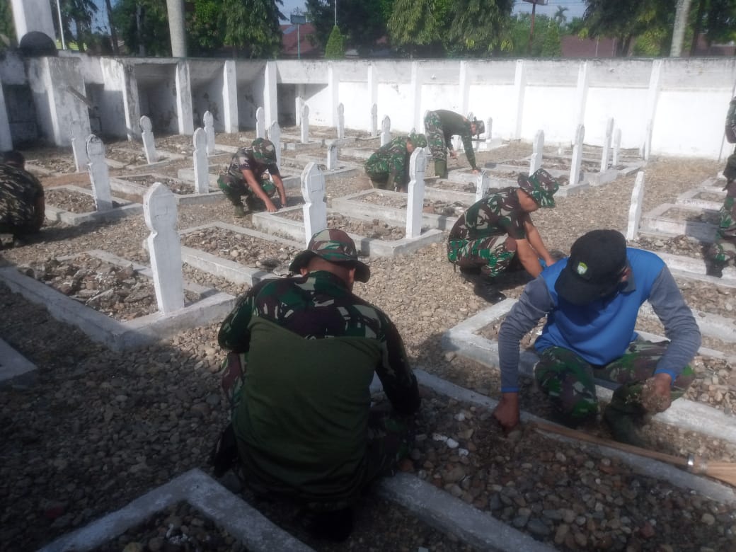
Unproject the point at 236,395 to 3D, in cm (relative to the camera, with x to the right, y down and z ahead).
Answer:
(-61, 56, 267)

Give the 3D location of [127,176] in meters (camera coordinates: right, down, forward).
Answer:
(-4.63, -1.91, 11.06)

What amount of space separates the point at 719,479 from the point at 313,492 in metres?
1.88

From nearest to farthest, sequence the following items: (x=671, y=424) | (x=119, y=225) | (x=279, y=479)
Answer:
(x=279, y=479) → (x=671, y=424) → (x=119, y=225)

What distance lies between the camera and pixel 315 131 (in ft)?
66.6

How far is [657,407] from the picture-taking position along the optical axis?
9.14ft

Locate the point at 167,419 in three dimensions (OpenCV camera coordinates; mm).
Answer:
(-1177, 841, 3379)

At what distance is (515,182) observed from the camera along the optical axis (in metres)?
10.5

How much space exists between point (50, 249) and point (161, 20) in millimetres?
29023

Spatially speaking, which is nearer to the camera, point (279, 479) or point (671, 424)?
point (279, 479)

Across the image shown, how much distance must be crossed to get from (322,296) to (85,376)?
7.88 ft

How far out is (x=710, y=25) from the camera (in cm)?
2770

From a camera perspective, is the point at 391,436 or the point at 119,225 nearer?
the point at 391,436

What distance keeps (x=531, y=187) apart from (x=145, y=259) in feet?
14.1

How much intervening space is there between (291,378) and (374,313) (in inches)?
18.2

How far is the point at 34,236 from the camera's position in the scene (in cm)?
732

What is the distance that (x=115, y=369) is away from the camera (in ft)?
13.0

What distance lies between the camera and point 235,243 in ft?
22.8

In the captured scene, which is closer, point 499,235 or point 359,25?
point 499,235

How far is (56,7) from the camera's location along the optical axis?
3466 centimetres

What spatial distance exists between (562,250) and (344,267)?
189 inches

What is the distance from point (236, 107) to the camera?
2084cm

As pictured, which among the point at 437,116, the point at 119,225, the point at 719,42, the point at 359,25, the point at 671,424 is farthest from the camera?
the point at 359,25
